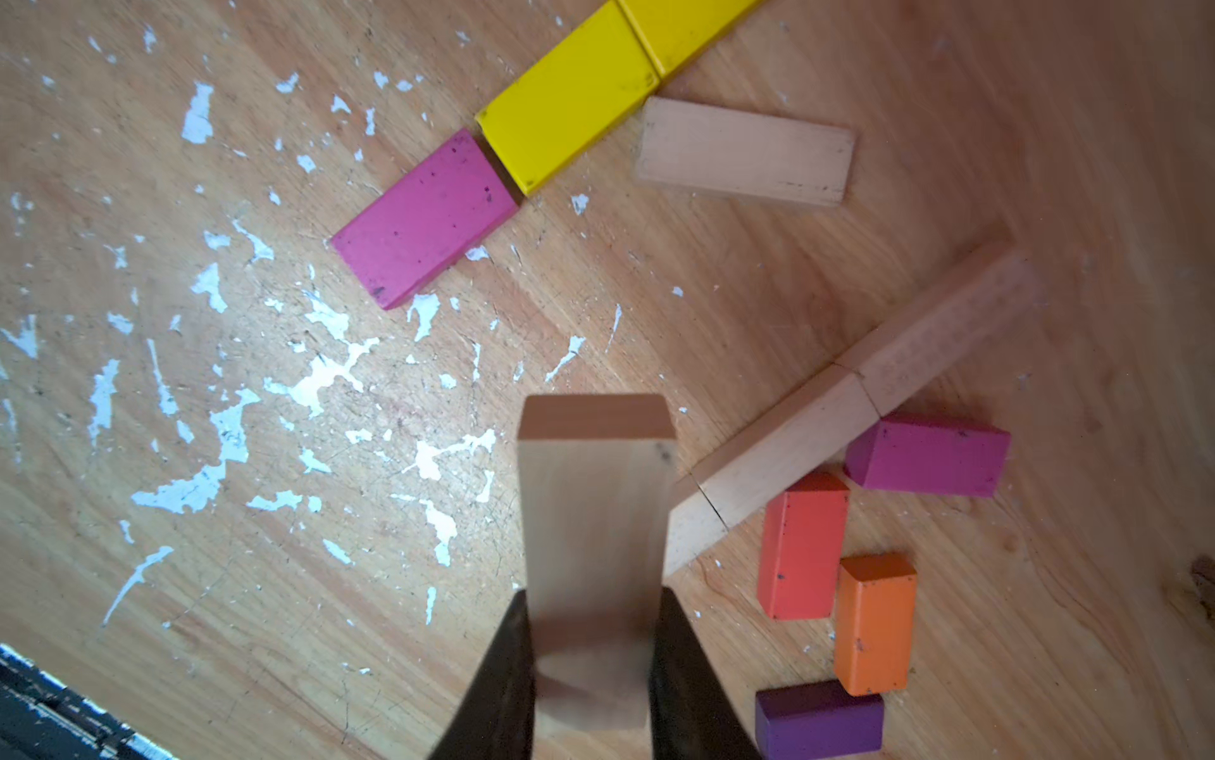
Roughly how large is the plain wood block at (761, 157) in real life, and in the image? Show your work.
Actual size ≈ 7.5 cm
Endpoints: (642, 138), (848, 171)
Size in pixels = √((848 - 642)² + (171 - 138)²) = 209 px
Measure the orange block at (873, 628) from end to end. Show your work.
Actual size ≈ 6.4 cm
Endpoints: (869, 693), (879, 556)
Size in pixels = √((879 - 869)² + (693 - 556)²) = 137 px
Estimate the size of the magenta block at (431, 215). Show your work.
Actual size ≈ 5.9 cm
Endpoints: (357, 277), (492, 167)
Size in pixels = √((492 - 357)² + (277 - 167)²) = 174 px
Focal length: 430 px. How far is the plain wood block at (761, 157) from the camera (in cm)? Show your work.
Distance from the camera = focal length · actual size / size in pixels = 430 · 7.5 / 209 = 15.4 cm
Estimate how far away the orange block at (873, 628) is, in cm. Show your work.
Distance from the camera = focal length · actual size / size in pixels = 430 · 6.4 / 137 = 20.1 cm
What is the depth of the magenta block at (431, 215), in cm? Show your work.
Distance from the camera = focal length · actual size / size in pixels = 430 · 5.9 / 174 = 14.6 cm
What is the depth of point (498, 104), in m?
0.140
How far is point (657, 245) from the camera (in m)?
0.167
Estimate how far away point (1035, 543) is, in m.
0.208
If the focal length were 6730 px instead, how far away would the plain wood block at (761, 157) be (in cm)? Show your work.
Distance from the camera = focal length · actual size / size in pixels = 6730 · 7.5 / 209 = 241.5 cm
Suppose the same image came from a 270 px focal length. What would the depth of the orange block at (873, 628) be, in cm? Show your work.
Distance from the camera = focal length · actual size / size in pixels = 270 · 6.4 / 137 = 12.6 cm
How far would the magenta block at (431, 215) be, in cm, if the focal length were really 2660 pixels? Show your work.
Distance from the camera = focal length · actual size / size in pixels = 2660 · 5.9 / 174 = 90.2 cm
